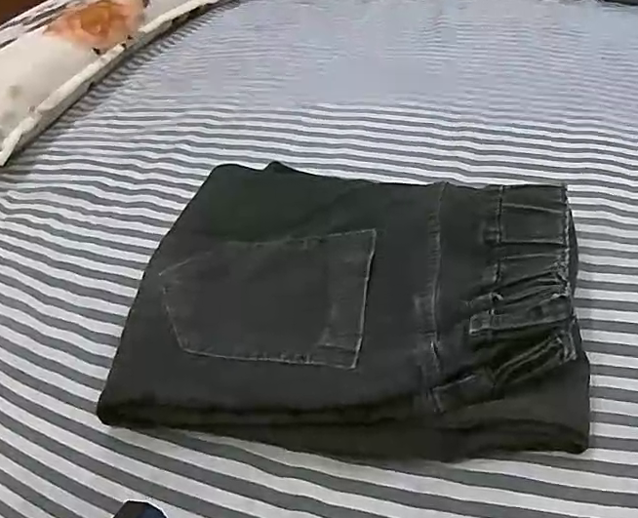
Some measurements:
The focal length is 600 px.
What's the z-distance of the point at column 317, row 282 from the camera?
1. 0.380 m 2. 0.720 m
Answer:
1
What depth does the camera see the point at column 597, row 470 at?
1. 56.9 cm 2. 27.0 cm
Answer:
2
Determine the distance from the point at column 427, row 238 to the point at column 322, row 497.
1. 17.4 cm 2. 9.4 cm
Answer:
1
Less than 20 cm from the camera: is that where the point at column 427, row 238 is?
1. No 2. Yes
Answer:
1
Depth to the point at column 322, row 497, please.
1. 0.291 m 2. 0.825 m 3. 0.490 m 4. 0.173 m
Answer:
1
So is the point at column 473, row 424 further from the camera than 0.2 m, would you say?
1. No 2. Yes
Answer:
2
